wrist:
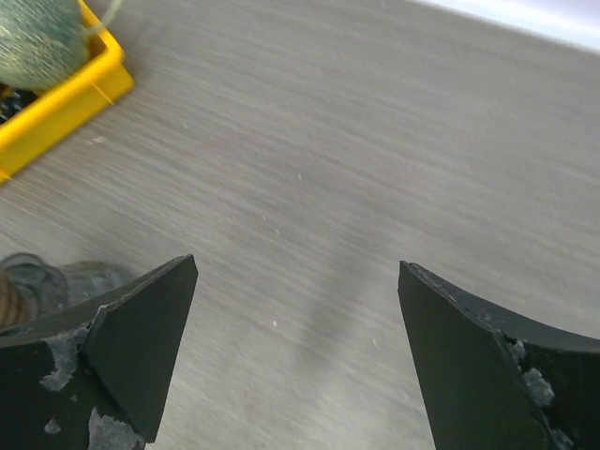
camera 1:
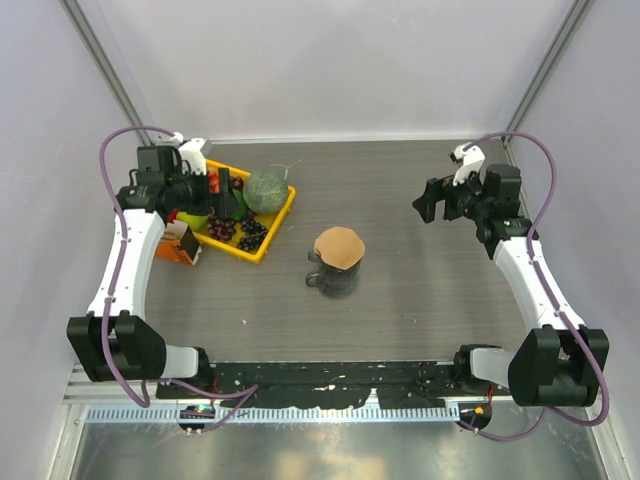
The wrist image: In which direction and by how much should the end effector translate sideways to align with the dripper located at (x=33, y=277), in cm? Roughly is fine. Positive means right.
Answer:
-20
